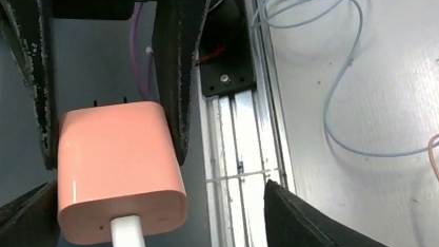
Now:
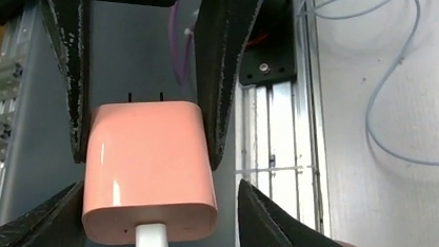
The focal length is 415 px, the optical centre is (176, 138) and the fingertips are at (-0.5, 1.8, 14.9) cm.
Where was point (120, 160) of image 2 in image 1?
[90, 158]
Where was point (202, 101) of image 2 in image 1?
[164, 100]
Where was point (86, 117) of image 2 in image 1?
[55, 123]
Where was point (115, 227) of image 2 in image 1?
[90, 224]
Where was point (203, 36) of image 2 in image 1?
[159, 41]
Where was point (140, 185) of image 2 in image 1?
[112, 179]
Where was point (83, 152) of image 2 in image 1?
[54, 156]
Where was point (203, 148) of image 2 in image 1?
[169, 142]
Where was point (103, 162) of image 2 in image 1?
[74, 161]
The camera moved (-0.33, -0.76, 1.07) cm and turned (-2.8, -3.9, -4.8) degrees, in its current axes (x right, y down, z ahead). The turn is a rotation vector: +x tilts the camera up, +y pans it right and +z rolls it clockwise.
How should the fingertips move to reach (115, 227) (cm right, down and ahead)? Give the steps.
Match in image 1: (90, 224)
Lens distortion: small
Without the rotation = (90, 224) rotated by (2.8, 3.9, 4.8) degrees = (114, 196)
Parallax in y = 196 - 227 = -31 px
Pixels from centre = 196 - 138 = 58 px
Depth = (focal length × move down - pixels from centre × move ahead) / parallax = (415 × (-0.76) - 58 × 1.07) / (-31) = (-315.4 - 62.06) / (-31) = -377.46 / (-31) = 12.2 cm
Right of the camera = (x - centre x) × depth / focal length = (115 - 176) × 12.2 / 415 = -1.8 cm
Down from the camera = (y - centre y) × depth / focal length = (227 - 138) × 12.2 / 415 = 2.6 cm
From the fingertips = (right, down, depth) - fingertips = (-1.8, 2.6, 12.2) - (-0.5, 1.8, 14.9) = (-1.3, 0.8, -2.7) cm
Is that point where the fingertips would close? maybe
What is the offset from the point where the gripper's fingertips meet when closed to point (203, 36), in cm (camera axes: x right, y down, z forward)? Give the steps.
Match in image 1: (159, 41)
Lens distortion: too large to triangulate
Depth by eye ≈ 16.3 cm
Right of the camera = (x - centre x) × depth / focal length = (203 - 176) × 16.3 / 415 = 1.1 cm
Down from the camera = (y - centre y) × depth / focal length = (36 - 138) × 16.3 / 415 = -4.0 cm
From the fingertips = (right, down, depth) - fingertips = (1.1, -4.0, 16.3) - (-0.5, 1.8, 14.9) = (1.6, -5.8, 1.4) cm
Is that point where the fingertips would close? no
